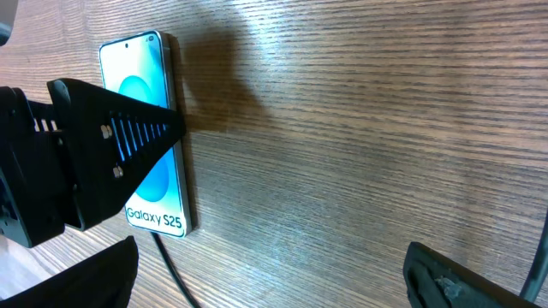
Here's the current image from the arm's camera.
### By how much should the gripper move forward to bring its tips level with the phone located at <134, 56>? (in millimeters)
approximately 128 mm

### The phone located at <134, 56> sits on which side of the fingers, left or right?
left

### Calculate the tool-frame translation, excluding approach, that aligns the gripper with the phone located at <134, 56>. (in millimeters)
96 mm left, then 53 mm up

